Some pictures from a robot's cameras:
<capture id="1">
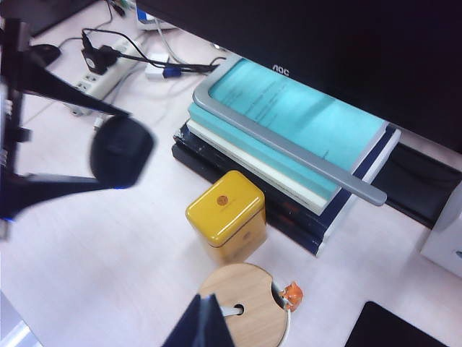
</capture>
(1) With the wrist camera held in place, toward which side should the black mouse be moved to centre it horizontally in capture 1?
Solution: right
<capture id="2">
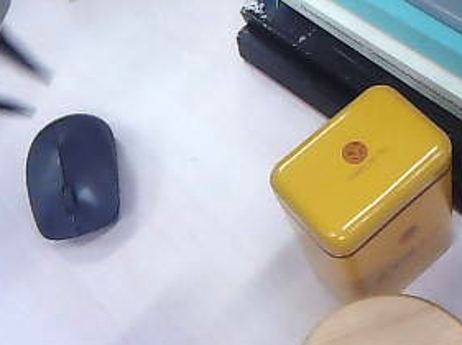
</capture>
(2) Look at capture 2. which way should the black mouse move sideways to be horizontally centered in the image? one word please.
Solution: right
